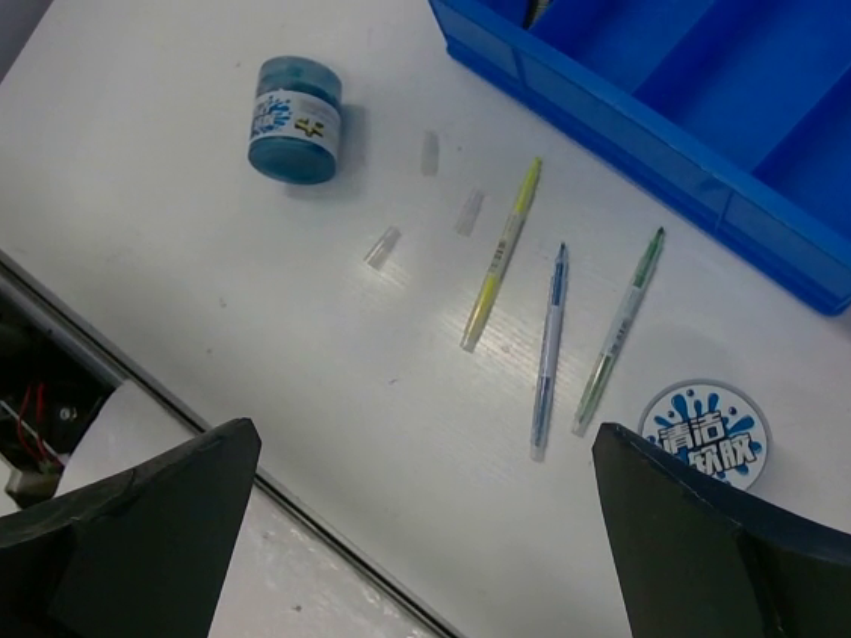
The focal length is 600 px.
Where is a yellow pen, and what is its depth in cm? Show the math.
Location: (514, 226)
Opposite edges: (465, 350), (540, 159)
Size in the image = √((540 − 465)² + (350 − 159)²) = 205 px
Actual size ≈ 14.5 cm
Depth = focal length × actual size ÷ size in the image = 600 × 14.5 ÷ 205 = 42.4 cm
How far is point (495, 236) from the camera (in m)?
0.418
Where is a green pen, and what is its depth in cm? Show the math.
Location: (594, 389)
Opposite edges: (576, 433), (663, 230)
Size in the image = √((663 − 576)² + (433 − 230)²) = 221 px
Actual size ≈ 14.3 cm
Depth = focal length × actual size ÷ size in the image = 600 × 14.3 ÷ 221 = 38.8 cm
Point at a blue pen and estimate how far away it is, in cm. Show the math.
Location: (558, 286)
Opposite edges: (536, 460), (563, 244)
Size in the image = √((563 − 536)² + (460 − 244)²) = 218 px
Actual size ≈ 14.5 cm
Depth = focal length × actual size ÷ size in the image = 600 × 14.5 ÷ 218 = 39.9 cm
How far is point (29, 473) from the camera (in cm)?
50.3
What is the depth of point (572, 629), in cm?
35.8
